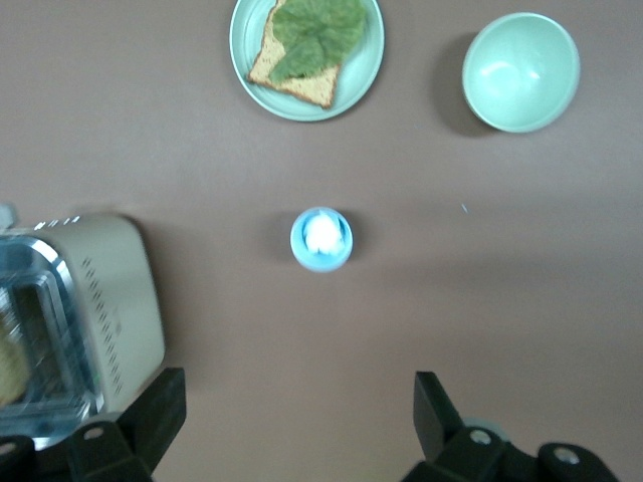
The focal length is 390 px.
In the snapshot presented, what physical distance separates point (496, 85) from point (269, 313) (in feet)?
1.472

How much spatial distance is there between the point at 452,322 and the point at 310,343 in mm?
217

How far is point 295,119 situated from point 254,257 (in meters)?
0.205

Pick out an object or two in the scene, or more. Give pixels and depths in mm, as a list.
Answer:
- toaster (75, 321): 418 mm

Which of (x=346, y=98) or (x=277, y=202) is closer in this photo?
(x=346, y=98)

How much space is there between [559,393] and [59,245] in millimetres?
713

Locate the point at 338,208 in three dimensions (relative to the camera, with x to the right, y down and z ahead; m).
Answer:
(0.019, -0.053, 0.560)

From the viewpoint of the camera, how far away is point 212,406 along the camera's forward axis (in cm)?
62.8

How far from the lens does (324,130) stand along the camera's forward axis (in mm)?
539

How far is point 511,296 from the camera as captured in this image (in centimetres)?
57.4

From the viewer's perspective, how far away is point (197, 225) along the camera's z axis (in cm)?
57.1

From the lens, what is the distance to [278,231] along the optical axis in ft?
1.868

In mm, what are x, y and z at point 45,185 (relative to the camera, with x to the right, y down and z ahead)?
(-410, -88, 568)

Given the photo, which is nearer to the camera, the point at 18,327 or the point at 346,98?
the point at 18,327

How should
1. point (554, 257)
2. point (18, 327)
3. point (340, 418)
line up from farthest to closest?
point (340, 418) → point (554, 257) → point (18, 327)

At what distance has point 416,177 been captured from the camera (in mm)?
547

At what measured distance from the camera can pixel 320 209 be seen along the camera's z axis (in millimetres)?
529

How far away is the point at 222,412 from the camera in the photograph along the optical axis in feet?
2.063
